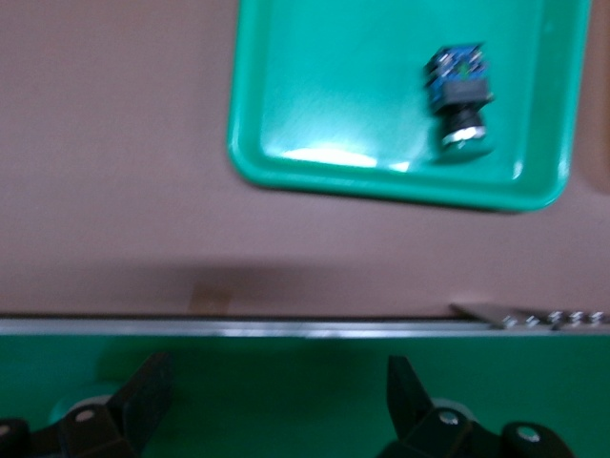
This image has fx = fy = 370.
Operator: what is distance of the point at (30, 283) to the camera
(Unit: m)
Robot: around 0.271 m
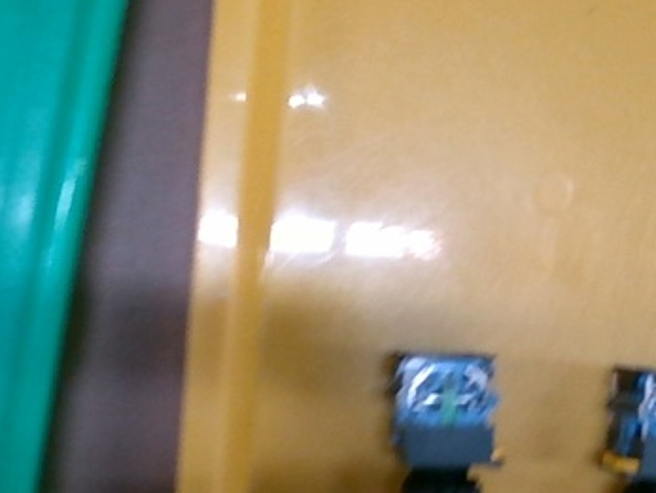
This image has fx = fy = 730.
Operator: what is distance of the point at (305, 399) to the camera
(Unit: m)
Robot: around 0.275 m
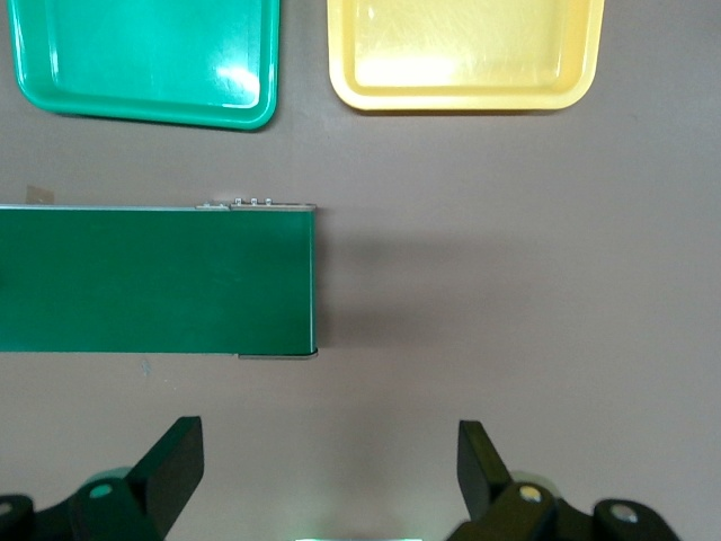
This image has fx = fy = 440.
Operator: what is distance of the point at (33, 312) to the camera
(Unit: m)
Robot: around 0.437 m
